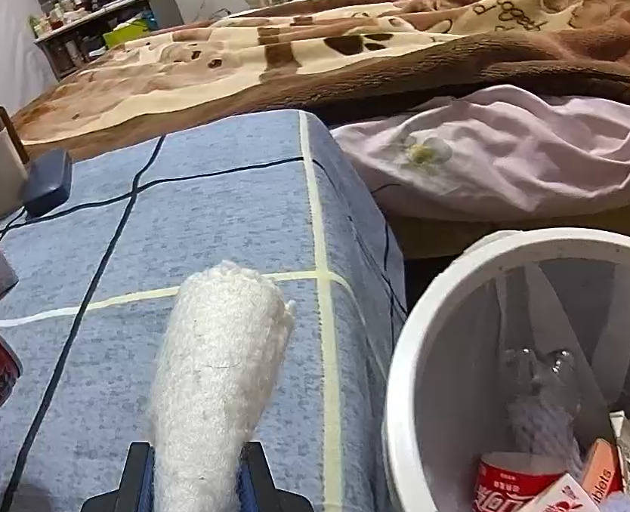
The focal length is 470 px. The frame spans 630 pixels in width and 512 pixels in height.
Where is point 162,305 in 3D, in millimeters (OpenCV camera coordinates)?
(-91, 29, 267)

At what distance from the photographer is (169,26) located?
226.2cm

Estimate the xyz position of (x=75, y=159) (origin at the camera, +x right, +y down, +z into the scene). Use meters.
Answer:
(-0.366, -0.167, 0.659)

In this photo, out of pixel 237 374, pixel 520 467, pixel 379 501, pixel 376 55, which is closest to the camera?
pixel 237 374

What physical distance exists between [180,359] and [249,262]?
0.527ft

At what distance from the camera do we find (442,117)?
0.585 meters

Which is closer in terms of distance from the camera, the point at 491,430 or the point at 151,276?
the point at 491,430

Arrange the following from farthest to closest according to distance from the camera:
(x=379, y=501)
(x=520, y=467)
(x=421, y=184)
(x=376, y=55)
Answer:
(x=376, y=55), (x=421, y=184), (x=520, y=467), (x=379, y=501)

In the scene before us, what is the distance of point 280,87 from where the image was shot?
0.709 m

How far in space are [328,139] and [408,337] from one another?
12.76 inches

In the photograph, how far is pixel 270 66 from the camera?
35.02 inches

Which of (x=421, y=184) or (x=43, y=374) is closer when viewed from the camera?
(x=43, y=374)

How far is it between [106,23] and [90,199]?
2369 millimetres

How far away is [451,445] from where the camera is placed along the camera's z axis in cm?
23.4

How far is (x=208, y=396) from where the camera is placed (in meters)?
0.117

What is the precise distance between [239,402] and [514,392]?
22.4cm

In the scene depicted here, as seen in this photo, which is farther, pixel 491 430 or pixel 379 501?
pixel 491 430

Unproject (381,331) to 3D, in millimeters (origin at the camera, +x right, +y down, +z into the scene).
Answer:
(49, 53, 338)

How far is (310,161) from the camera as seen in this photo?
392 mm

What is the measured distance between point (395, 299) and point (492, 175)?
22.3 cm

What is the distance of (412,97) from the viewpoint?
59.5cm

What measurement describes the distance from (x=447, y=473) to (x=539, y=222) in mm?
451

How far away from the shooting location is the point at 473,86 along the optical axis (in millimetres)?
593
